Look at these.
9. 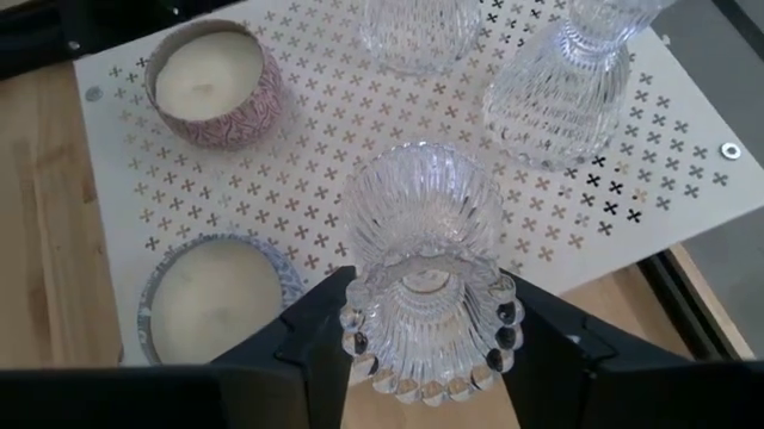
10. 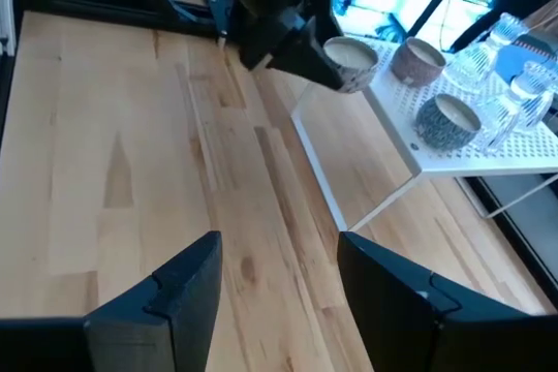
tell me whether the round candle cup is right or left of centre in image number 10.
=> right
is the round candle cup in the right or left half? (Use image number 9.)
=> left
